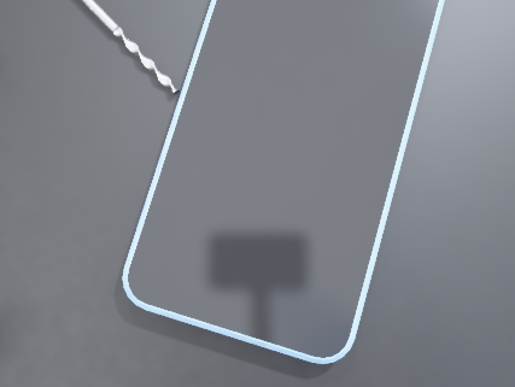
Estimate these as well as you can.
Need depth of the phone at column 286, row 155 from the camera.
It's about 5.7 inches away.
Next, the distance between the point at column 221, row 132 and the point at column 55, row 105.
Around 2.3 inches.
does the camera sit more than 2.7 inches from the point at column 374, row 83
yes
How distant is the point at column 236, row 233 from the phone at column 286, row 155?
That's roughly 1.1 inches.
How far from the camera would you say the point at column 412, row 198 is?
6.0 inches.
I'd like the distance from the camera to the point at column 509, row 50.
It's 6.2 inches away.
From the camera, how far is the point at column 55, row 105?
It's 6.1 inches away.
